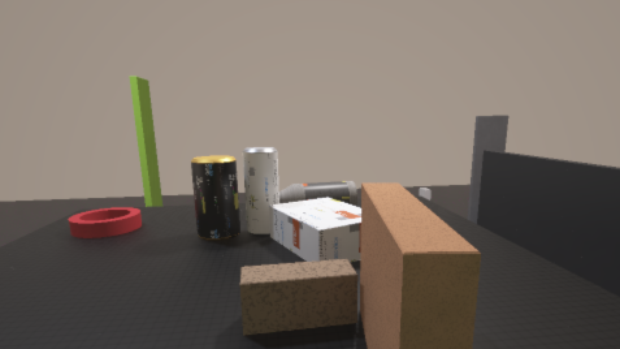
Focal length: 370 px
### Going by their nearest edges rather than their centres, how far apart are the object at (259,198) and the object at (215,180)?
1.0 cm.

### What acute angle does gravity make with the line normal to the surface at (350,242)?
90 degrees.

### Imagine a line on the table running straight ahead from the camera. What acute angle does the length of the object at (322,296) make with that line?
82 degrees.

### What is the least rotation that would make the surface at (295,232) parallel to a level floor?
90 degrees.

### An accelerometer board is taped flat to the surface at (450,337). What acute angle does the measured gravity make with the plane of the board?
0 degrees.

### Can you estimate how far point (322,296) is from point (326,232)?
13.0 cm.

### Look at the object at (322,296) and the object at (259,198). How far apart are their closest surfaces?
23.0 cm.

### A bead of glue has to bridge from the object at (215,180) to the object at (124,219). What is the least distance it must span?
12.1 cm.

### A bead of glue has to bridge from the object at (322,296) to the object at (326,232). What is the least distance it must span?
8.5 cm.

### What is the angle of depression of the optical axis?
8 degrees.

